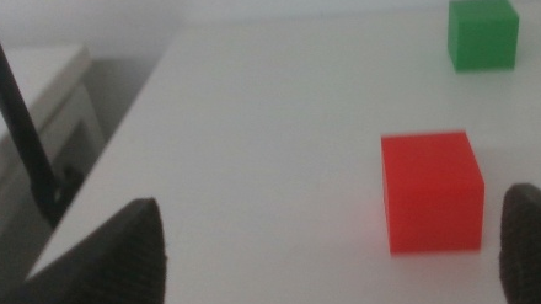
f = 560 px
<question>Does the green cube at pixel (482, 17) lie left or right of the jaws?</question>
<answer>right</answer>
<question>By how much, and which way, is the red cube at pixel (433, 181) off to the side of the gripper? Roughly is fine.</question>
<answer>0.06 m to the right</answer>
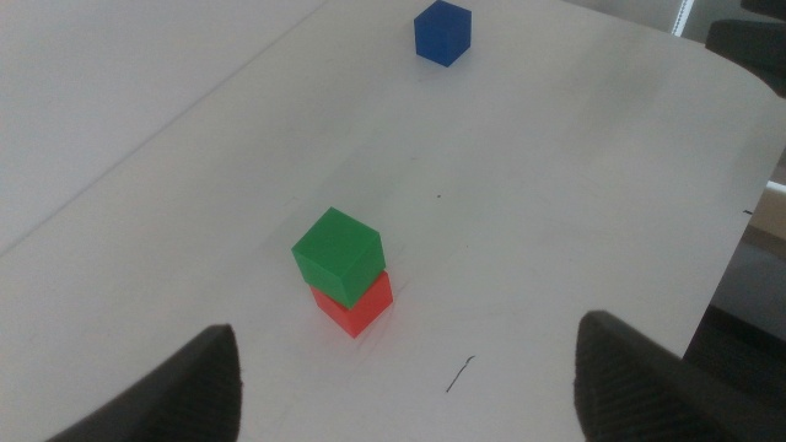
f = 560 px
<question>Does the green cube at pixel (337, 252) lie left or right of the jaws?</question>
<answer>left</answer>
